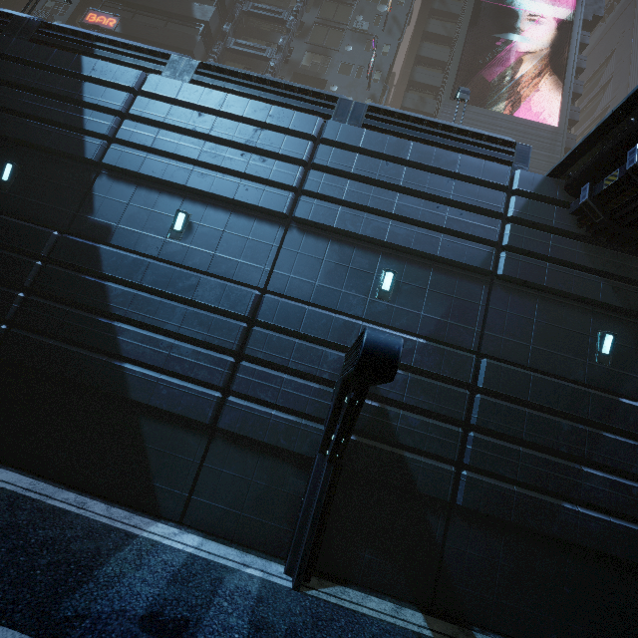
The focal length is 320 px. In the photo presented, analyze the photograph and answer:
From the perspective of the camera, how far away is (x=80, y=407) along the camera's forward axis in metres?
8.02

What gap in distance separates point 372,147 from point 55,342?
10365mm

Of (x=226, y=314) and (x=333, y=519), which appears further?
(x=226, y=314)

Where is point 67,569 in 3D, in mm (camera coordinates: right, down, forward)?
(-4019, 4003, 5094)

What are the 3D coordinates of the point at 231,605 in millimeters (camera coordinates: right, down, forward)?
(-1485, 4878, 5430)

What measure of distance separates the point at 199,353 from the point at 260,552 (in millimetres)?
4897

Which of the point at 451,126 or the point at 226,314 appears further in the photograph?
the point at 451,126

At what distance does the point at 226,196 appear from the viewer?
9.25 metres

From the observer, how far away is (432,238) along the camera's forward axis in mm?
9016

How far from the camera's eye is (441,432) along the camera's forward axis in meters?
7.79

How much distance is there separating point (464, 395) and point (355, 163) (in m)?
7.21

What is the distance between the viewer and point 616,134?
8078mm

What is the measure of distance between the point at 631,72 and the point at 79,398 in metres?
75.6

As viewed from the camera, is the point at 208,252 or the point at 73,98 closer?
the point at 208,252

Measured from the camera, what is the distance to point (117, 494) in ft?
24.8

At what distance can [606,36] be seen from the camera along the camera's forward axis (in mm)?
56094

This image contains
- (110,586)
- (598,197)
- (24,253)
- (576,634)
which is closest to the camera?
(110,586)

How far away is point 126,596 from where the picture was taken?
4.93 metres

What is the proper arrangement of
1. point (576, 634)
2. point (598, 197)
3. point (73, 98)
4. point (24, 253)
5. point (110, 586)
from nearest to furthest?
1. point (110, 586)
2. point (576, 634)
3. point (598, 197)
4. point (24, 253)
5. point (73, 98)

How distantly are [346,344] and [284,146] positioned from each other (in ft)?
20.8

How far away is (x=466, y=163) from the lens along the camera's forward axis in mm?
9617

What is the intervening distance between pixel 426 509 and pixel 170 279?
8677 millimetres

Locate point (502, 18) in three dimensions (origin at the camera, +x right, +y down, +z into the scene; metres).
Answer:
(27.82, -45.46, 48.25)
